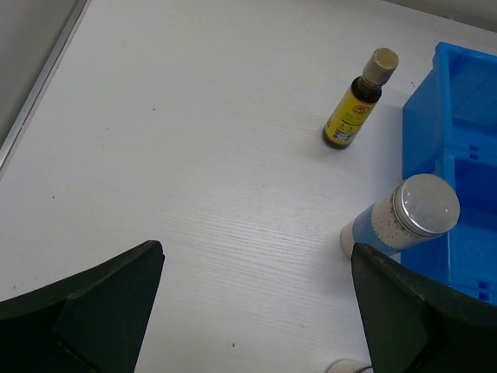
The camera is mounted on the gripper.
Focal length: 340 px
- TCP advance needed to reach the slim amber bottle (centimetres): 25.7
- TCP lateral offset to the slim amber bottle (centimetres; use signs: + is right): +11.0
